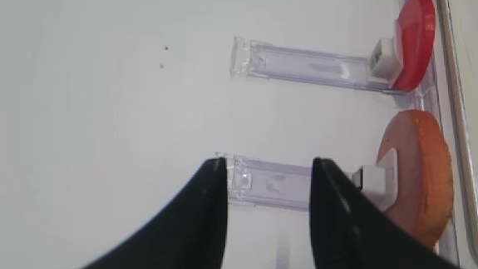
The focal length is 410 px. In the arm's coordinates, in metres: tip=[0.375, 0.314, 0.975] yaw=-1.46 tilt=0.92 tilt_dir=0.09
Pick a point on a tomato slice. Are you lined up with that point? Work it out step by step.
Tomato slice: at (416, 21)
Going straight down, the gripper lands at: (257, 266)
Error right in the picture: about 0.123 m
Error up in the picture: about 0.165 m
Picture right, in the arm's axes = (cos(yaw), sin(yaw)) = (cos(-1.46), sin(-1.46)) = (0.111, -0.994)
Picture up, in the arm's axes = (-sin(yaw), cos(yaw)) = (0.994, 0.111)
Move = error right * picture right + error up * picture up = 0.123 * (0.111, -0.994) + 0.165 * (0.994, 0.111) = (0.178, -0.104) m
Target = tip + move = (0.375, 0.314) + (0.178, -0.104) = (0.553, 0.210) m
Length of the move = sqrt(0.178^2 + (-0.104)^2) = 0.206 m
Lined up (within 0.02 m)? 0.206 >= 0.02, so no
